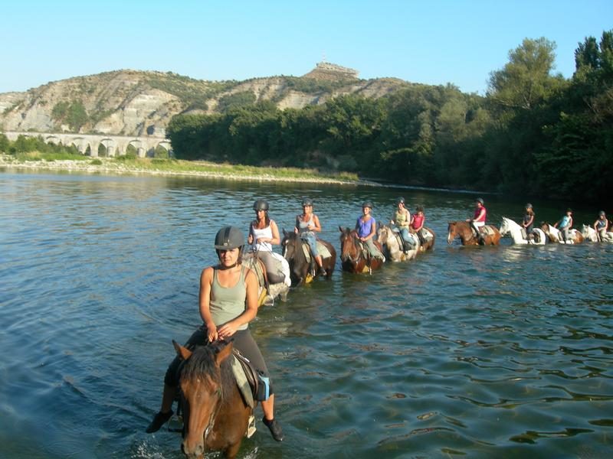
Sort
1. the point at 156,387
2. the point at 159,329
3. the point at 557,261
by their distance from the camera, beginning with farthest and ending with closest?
the point at 557,261 > the point at 159,329 > the point at 156,387

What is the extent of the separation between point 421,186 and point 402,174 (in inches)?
354

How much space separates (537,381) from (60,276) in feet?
37.2

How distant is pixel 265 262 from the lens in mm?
11602

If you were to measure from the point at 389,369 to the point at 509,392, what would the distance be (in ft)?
5.89

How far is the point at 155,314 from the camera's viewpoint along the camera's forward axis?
1106 cm

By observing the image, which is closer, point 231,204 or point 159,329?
point 159,329

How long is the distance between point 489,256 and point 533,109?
126 ft

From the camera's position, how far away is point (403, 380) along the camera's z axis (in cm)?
809

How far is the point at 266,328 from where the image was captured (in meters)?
10.4

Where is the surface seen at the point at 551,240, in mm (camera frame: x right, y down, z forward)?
(10635, 483, 23312)

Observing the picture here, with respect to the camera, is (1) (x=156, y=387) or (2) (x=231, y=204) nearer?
(1) (x=156, y=387)

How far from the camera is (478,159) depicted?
58844 mm

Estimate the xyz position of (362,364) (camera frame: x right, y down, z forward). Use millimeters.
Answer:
(900, 2191, 8695)

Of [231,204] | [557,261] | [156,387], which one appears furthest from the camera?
[231,204]

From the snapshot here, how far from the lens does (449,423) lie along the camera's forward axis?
6789 millimetres

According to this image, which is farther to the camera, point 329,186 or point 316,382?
point 329,186

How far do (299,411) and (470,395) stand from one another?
2.45 metres

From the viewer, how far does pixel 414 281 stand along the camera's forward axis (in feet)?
47.9

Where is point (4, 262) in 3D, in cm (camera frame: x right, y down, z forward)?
(-838, 93, 1491)

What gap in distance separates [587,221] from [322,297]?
26.2 m

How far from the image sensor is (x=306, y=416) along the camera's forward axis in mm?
6973

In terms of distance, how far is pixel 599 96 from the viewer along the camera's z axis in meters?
42.8
